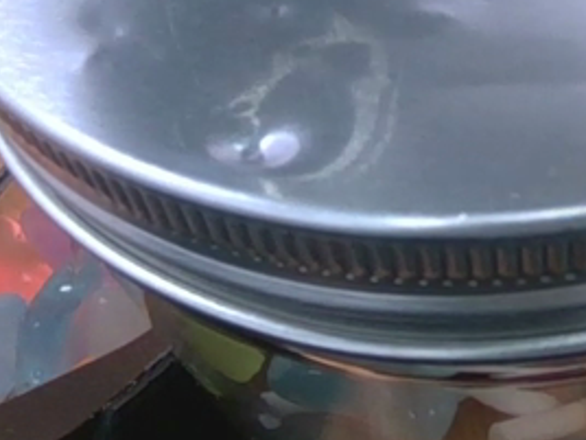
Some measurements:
Q: The surface at (156, 344) and the surface at (405, 193): distance (inches)?
A: Just about 3.0 inches.
Q: In this photo, does the surface at (405, 193) lie less than 3 inches from the point the shot was taken from?
A: yes
Q: I need to know: is the surface at (47, 432) nearer the camera than the surface at (158, 55) is?
A: no
